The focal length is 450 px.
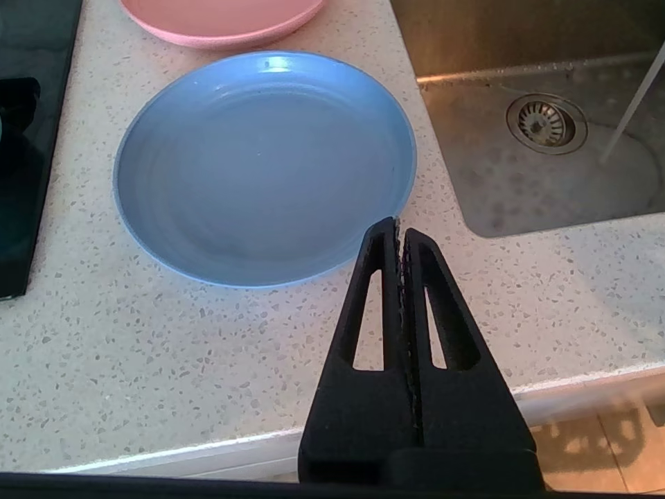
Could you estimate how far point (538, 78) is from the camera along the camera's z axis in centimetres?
67.1

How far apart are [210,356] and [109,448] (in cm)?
6.8

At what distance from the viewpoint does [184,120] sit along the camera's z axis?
1.104ft

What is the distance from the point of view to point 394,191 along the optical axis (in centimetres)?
29.2

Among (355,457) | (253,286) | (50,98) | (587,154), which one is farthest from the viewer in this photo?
(587,154)

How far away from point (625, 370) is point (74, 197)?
36.8 centimetres

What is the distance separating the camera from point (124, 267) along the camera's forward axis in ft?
0.947

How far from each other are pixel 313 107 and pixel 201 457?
0.810 feet

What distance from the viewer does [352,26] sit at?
1.325ft

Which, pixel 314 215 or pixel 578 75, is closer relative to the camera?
pixel 314 215

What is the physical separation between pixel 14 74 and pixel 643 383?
20.02 inches

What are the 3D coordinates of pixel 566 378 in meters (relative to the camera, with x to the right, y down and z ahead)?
(0.136, 0.075, 0.254)

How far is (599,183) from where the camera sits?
575 mm

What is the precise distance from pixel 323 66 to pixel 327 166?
0.081 meters

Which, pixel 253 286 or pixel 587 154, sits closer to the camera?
pixel 253 286

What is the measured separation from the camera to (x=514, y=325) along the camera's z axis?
10.56 inches

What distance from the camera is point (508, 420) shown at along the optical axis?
0.249ft

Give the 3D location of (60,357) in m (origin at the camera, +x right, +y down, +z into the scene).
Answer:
(-0.155, 0.062, 0.263)

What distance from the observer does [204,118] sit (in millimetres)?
339

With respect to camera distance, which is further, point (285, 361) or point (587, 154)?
point (587, 154)

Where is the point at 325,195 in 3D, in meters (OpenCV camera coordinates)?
(-0.004, -0.037, 0.309)

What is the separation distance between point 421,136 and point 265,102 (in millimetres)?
121

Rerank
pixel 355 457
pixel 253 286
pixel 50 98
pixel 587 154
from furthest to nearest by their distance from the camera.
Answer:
pixel 587 154, pixel 50 98, pixel 253 286, pixel 355 457
